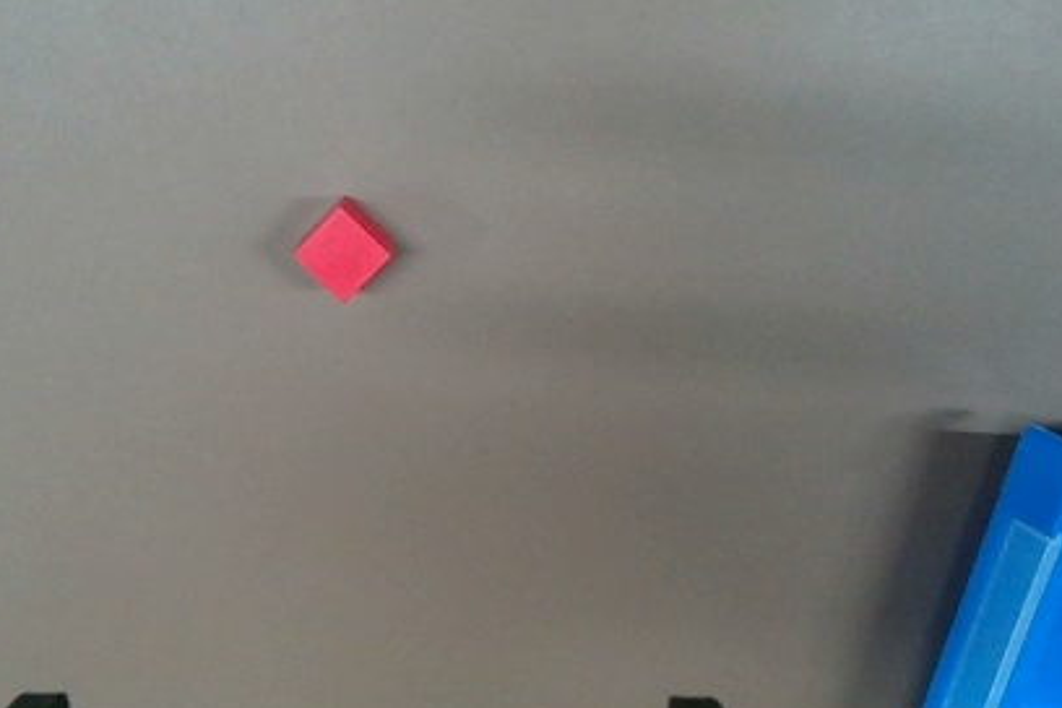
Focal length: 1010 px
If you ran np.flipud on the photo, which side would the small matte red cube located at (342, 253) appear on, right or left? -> left
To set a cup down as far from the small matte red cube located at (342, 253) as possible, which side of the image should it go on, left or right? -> right
